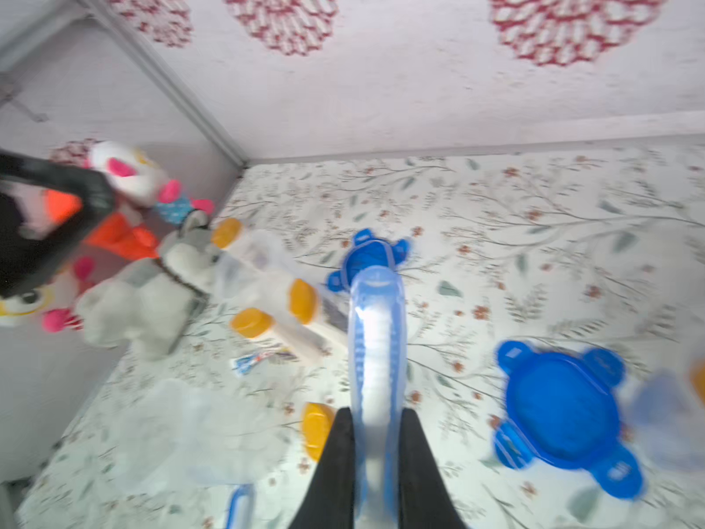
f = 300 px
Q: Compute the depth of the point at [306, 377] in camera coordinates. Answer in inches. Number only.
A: 15.3
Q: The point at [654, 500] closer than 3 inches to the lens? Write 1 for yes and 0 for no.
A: 0
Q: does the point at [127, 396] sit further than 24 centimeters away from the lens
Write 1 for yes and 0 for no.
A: 1
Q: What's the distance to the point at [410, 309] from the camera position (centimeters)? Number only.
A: 36.3
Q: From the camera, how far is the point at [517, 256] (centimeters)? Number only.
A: 32.9
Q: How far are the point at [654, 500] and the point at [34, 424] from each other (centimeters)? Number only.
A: 90.7
